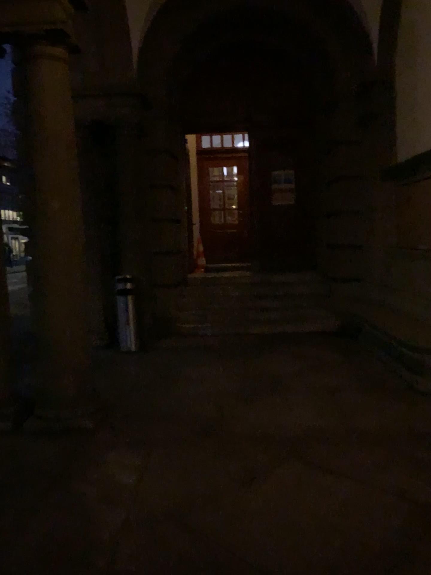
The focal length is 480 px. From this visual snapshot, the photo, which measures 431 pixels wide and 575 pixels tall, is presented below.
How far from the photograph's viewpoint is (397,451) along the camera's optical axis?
3.20m

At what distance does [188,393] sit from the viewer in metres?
4.55

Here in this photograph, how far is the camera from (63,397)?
3.90m

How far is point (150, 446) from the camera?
343 cm

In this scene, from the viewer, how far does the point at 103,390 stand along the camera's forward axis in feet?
15.4

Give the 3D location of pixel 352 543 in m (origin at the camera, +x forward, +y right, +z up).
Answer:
(2.28, 0.66, -1.25)

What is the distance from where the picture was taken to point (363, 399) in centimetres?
414

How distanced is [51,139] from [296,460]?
2.93 metres

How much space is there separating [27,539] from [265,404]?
2247 mm

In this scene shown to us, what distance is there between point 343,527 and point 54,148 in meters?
3.20

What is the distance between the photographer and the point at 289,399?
13.9ft

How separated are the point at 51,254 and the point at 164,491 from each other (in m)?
1.98

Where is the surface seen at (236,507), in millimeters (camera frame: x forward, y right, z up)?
(2625, 116, -1238)

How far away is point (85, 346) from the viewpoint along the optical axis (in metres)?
4.03

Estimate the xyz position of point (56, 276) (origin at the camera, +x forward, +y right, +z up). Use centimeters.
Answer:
(376, -124, 4)

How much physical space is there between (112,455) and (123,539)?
95cm

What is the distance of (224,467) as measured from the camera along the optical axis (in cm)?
309
